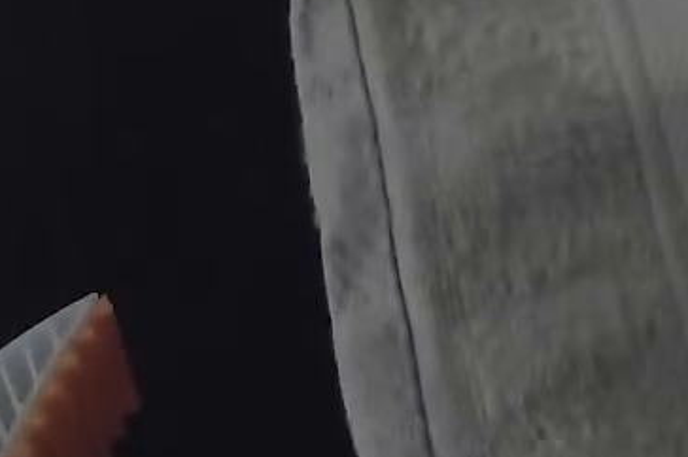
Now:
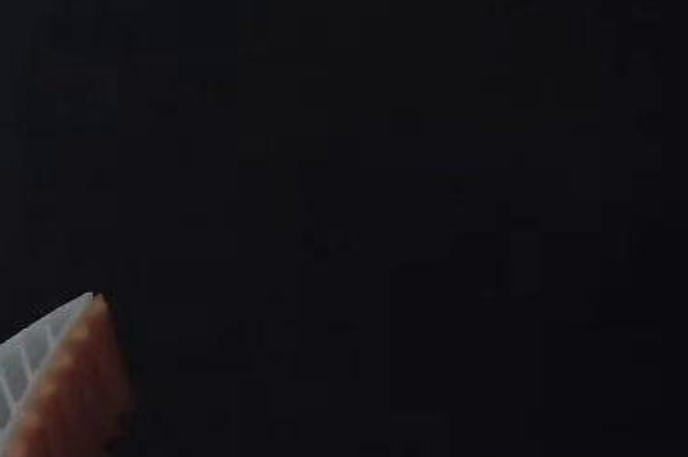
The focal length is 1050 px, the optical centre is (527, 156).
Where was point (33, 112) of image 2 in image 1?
out of view
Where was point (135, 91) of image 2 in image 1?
out of view
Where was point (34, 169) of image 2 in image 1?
out of view
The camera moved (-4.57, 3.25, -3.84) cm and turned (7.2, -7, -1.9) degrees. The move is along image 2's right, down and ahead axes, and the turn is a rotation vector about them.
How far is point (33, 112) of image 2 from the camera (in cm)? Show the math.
Match in image 1: out of view, so can't triangulate
Depth ≈ 24.6 cm
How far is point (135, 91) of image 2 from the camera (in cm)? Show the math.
Match in image 1: out of view, so can't triangulate
Depth ≈ 24.8 cm
